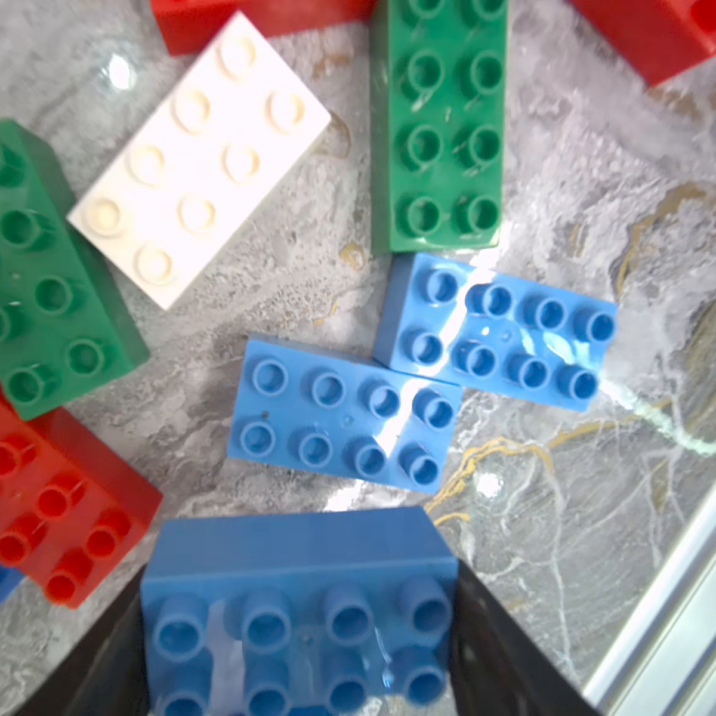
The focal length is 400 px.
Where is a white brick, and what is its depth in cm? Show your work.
Location: (200, 160)
Endpoints: (113, 263), (287, 64)
Span in the image = sqrt((287 - 113)^2 + (263 - 64)^2) = 264 px
Actual span: about 6.3 cm
Distance = focal length * actual span / span in the image = 400 * 6.3 / 264 = 9.5 cm
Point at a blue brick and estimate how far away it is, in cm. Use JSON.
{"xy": [297, 619], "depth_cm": 8.1}
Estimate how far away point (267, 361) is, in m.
0.10
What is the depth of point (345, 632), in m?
0.08
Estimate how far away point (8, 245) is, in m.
0.09
